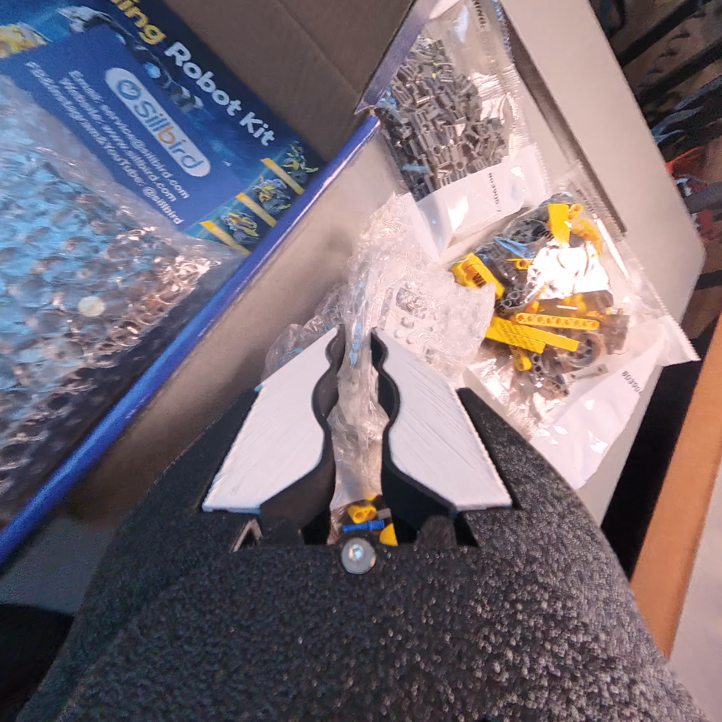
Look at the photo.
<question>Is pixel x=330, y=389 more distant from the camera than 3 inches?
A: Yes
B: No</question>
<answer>A: Yes</answer>
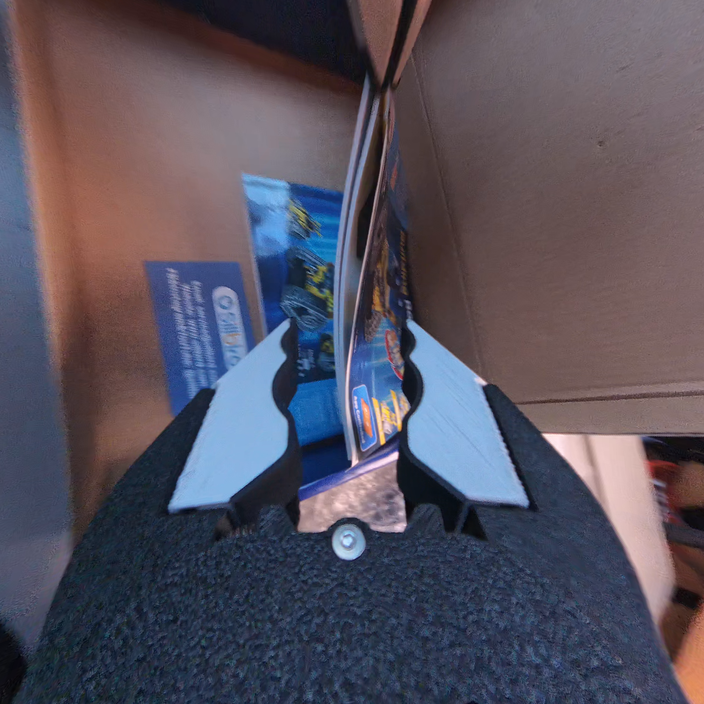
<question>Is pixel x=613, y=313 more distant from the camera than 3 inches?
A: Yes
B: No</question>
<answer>A: Yes</answer>
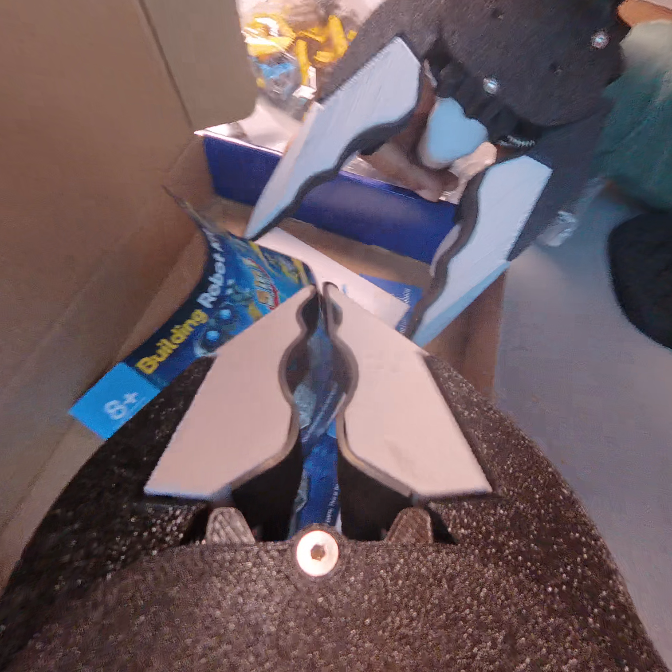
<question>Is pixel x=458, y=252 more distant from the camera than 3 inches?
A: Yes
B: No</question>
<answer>A: Yes</answer>
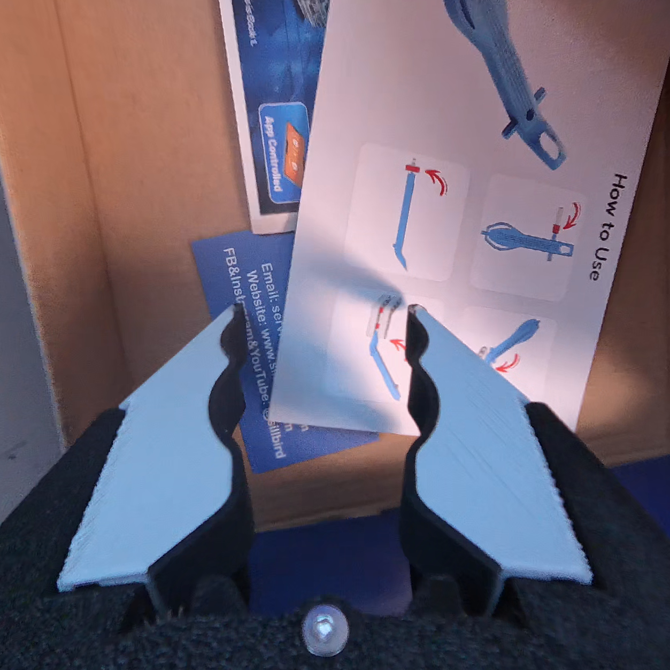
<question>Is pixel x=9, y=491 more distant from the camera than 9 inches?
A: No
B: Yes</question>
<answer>A: No</answer>
